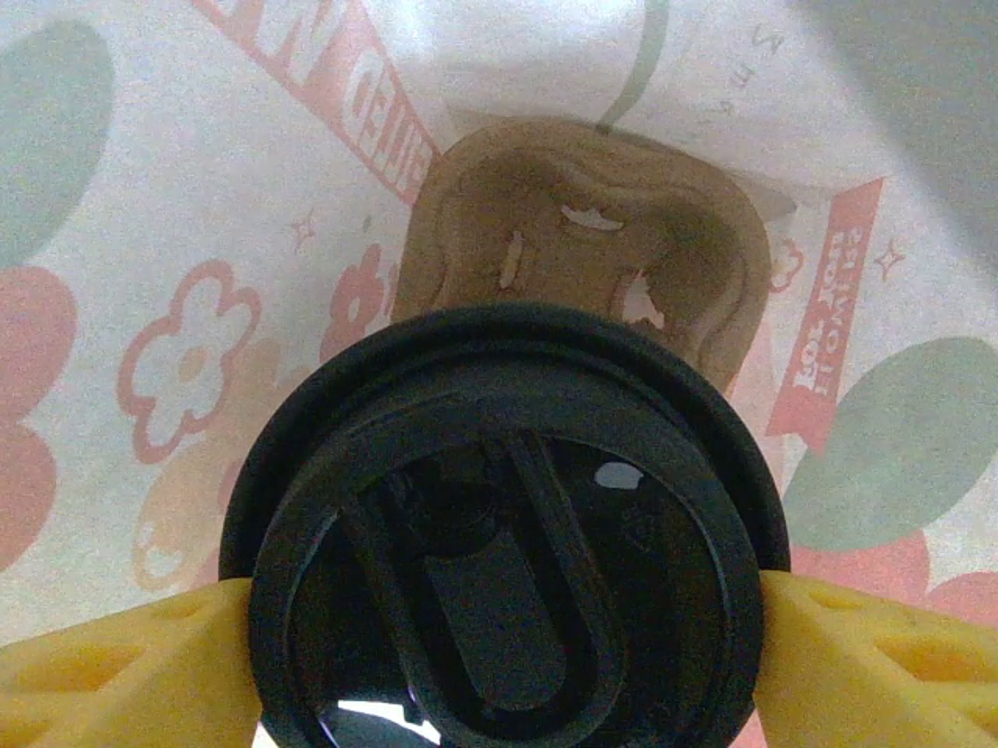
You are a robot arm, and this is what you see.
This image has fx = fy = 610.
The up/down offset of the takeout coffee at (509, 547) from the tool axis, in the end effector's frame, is 0.014 metres up.
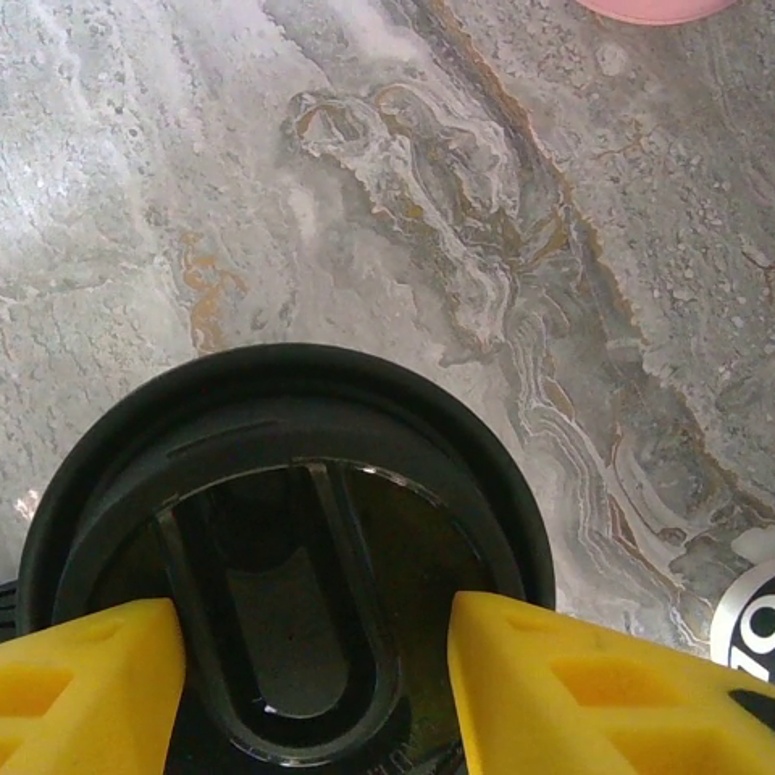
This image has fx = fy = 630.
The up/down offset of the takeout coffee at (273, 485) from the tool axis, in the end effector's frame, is 0.022 metres up.
